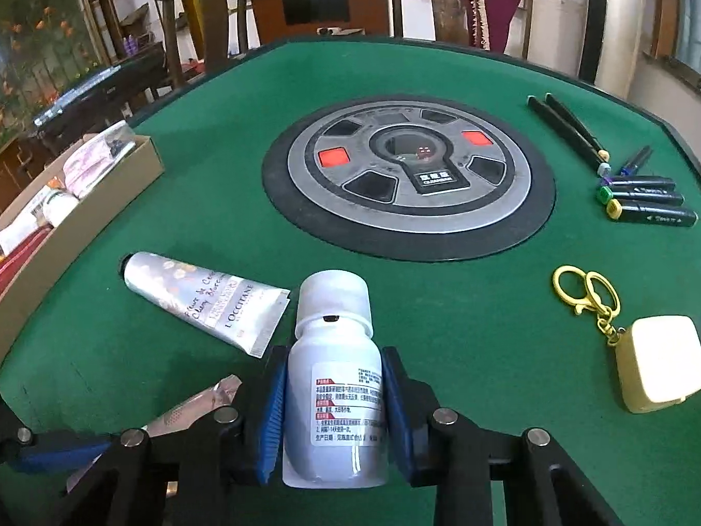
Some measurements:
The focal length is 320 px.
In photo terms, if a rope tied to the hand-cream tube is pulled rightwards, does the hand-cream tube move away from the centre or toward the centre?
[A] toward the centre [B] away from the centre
[A]
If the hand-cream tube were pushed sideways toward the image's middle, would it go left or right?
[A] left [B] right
[B]
